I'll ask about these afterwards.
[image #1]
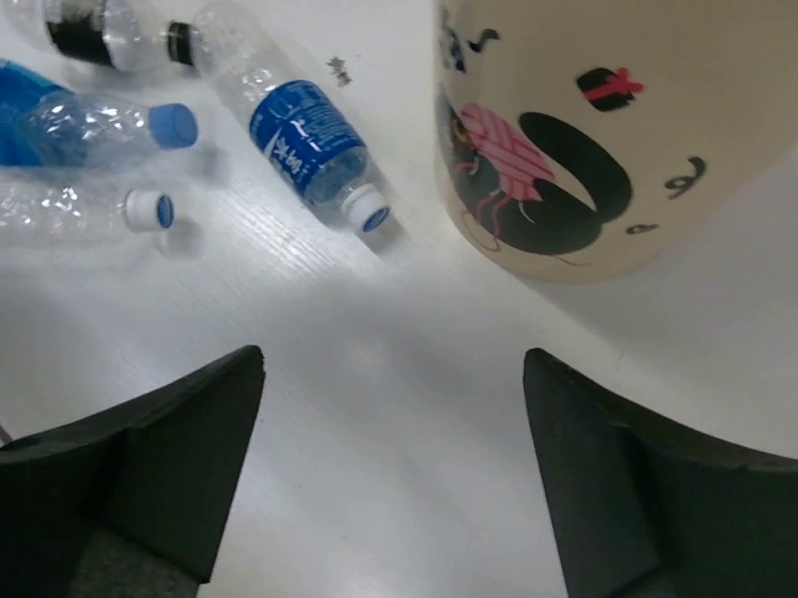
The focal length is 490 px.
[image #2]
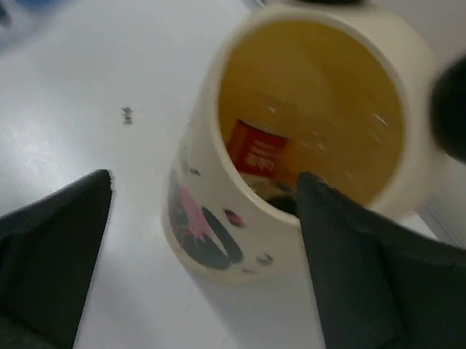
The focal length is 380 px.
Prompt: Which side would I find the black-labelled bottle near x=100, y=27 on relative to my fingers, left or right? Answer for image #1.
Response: left

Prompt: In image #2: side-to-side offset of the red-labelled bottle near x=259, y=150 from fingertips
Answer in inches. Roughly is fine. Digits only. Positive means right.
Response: 2

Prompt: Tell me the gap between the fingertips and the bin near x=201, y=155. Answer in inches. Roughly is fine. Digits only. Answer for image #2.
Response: 6

